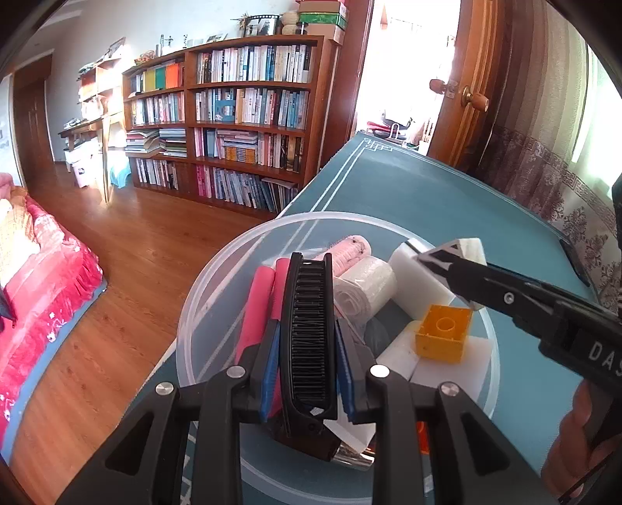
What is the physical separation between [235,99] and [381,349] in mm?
1380

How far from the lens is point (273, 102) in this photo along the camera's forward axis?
1.010 metres

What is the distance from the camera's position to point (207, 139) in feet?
4.086

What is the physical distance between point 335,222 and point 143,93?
6.299 feet

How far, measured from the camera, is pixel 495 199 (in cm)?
42.6

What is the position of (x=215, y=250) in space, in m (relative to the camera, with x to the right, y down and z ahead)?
(-0.489, -0.079, 1.206)

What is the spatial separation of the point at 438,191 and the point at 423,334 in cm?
34.6

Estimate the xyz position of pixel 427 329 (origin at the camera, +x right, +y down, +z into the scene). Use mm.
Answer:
(74, 39, 129)

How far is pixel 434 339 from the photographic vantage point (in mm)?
119

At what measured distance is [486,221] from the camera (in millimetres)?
331

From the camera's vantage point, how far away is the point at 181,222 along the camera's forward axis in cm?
134.5

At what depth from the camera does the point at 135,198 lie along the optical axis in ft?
4.998

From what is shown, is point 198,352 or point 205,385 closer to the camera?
point 205,385

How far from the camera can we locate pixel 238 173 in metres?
1.339

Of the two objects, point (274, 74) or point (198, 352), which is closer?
point (198, 352)

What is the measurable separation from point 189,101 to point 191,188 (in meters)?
0.635

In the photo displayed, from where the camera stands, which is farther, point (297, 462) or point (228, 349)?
point (228, 349)

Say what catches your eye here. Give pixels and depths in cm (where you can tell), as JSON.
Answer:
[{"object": "black comb", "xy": [309, 330], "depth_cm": 11.2}, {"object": "pink roll", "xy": [348, 249], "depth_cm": 19.1}, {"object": "clear bowl", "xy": [187, 323]}, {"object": "yellow brick", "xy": [443, 334], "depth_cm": 12.2}]
